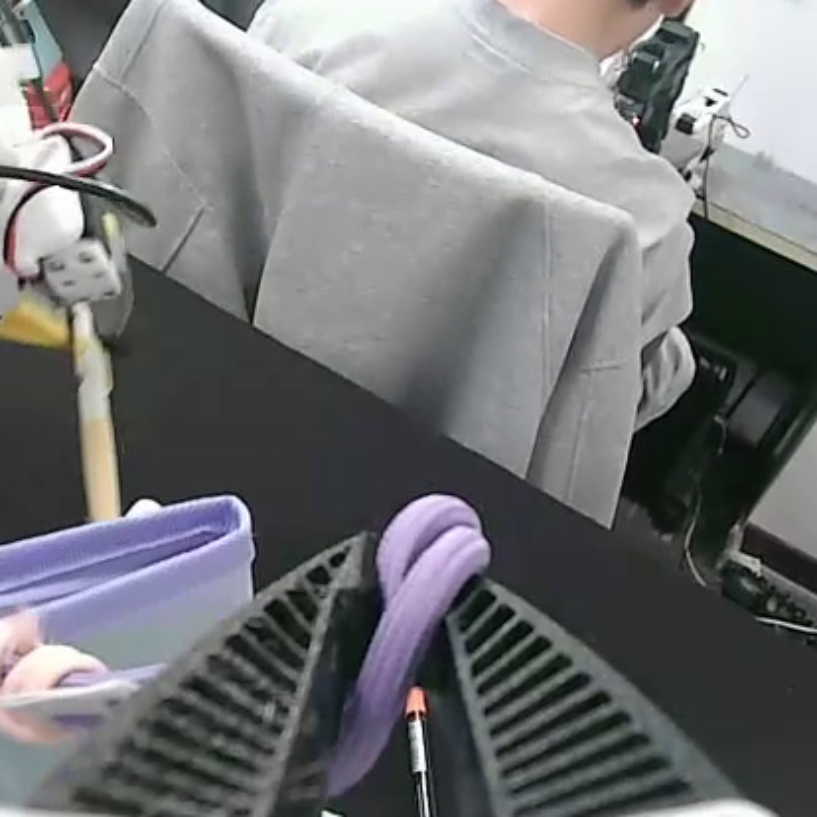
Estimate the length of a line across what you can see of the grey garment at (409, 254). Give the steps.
Real span: about 53.5 cm
Edge pixels: (92, 76), (641, 384)
Span in pixels = sqrt((641 - 92)^2 + (384 - 76)^2) = 629 px
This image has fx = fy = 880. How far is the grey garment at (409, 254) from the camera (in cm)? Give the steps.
Depth = focal length * real span / span in pixels = 880 * 53.5 / 629 = 74.8 cm
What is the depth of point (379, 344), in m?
0.761
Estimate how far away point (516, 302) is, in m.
0.713
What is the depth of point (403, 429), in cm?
66.8
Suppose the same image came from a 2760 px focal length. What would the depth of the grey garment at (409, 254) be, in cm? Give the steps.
Depth = focal length * real span / span in pixels = 2760 * 53.5 / 629 = 234.8 cm
